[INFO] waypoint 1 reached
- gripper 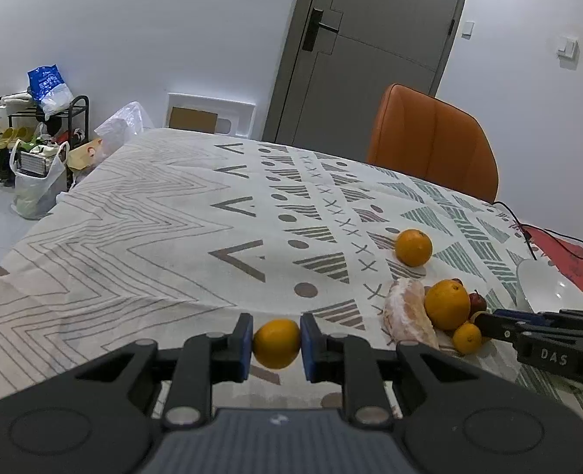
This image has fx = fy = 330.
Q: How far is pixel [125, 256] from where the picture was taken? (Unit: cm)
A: Pixel [125, 256] sits 21.4 cm from the camera.
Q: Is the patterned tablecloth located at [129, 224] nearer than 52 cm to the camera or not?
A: yep
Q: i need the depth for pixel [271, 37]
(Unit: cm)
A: The camera sees pixel [271, 37] at a depth of 137.5 cm.
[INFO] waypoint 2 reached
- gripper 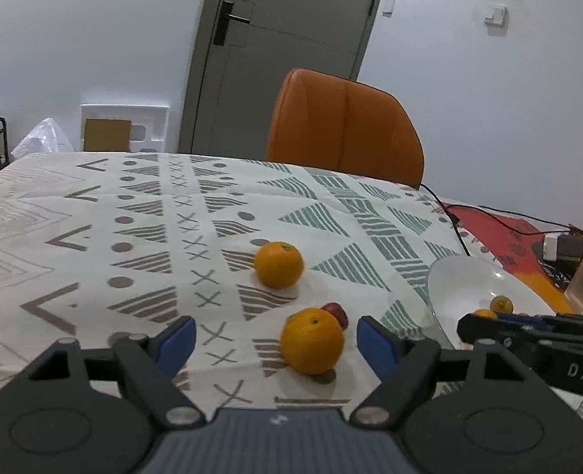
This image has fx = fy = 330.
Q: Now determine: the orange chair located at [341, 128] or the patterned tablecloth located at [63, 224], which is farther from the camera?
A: Of the orange chair located at [341, 128] and the patterned tablecloth located at [63, 224], the camera is farther from the orange chair.
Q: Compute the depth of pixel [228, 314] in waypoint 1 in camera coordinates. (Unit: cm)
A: The camera sees pixel [228, 314] in waypoint 1 at a depth of 20.1 cm.
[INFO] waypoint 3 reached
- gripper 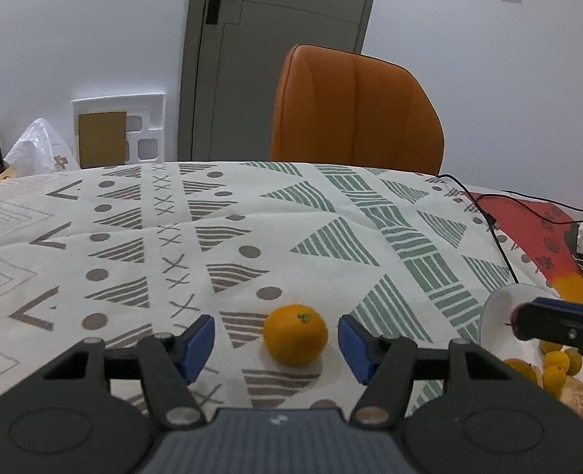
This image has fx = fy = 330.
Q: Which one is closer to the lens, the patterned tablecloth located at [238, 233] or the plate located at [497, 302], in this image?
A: Out of the patterned tablecloth located at [238, 233] and the plate located at [497, 302], closest to the camera is the plate.
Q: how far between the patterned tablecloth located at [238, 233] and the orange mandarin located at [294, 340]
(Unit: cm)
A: The 3D distance between the patterned tablecloth located at [238, 233] and the orange mandarin located at [294, 340] comes to 12.8 cm.
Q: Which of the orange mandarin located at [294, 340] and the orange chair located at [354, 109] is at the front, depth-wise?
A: Of the orange mandarin located at [294, 340] and the orange chair located at [354, 109], nearest the camera position is the orange mandarin.
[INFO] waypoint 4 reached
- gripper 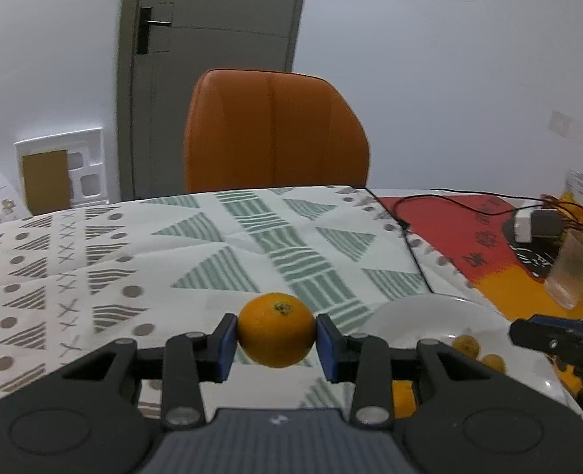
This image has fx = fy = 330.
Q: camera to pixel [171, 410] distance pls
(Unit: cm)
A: Relative to the camera, pixel [171, 410] sits at a depth of 5.9 cm.
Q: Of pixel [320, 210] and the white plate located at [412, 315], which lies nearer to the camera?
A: Of pixel [320, 210] and the white plate located at [412, 315], the camera is closer to the white plate located at [412, 315].
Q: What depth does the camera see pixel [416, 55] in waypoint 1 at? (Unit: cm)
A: Pixel [416, 55] in waypoint 1 has a depth from the camera of 147.2 cm.
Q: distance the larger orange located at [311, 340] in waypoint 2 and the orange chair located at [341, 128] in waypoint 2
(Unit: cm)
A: The distance of the larger orange located at [311, 340] in waypoint 2 from the orange chair located at [341, 128] in waypoint 2 is about 70.1 cm.
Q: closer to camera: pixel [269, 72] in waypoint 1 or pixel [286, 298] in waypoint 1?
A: Comparing pixel [269, 72] in waypoint 1 with pixel [286, 298] in waypoint 1, the nearer to the camera is pixel [286, 298] in waypoint 1.
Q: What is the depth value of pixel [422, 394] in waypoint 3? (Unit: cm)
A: The distance between the lens and pixel [422, 394] in waypoint 3 is 18.1 cm.
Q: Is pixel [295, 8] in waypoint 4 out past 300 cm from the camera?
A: nope
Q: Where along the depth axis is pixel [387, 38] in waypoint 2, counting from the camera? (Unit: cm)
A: Pixel [387, 38] in waypoint 2 sits 136.7 cm from the camera.
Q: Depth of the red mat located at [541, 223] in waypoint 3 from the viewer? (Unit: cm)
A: The red mat located at [541, 223] in waypoint 3 sits 49.8 cm from the camera.
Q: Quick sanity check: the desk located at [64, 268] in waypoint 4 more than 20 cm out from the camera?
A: yep
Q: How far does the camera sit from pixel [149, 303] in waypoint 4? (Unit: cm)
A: The image puts pixel [149, 303] in waypoint 4 at a depth of 24.9 cm.
